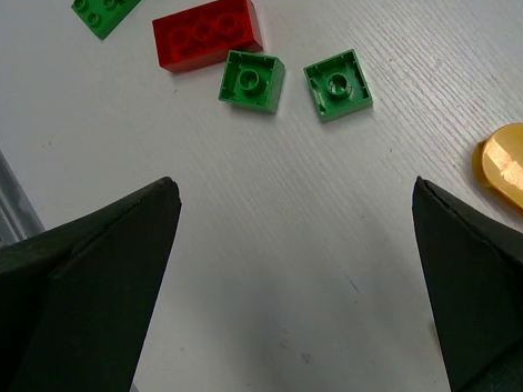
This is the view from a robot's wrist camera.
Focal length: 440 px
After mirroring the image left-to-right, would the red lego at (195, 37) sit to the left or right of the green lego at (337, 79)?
right
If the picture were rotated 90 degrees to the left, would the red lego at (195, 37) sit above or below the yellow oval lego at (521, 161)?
below
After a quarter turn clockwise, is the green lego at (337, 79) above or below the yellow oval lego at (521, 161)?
above
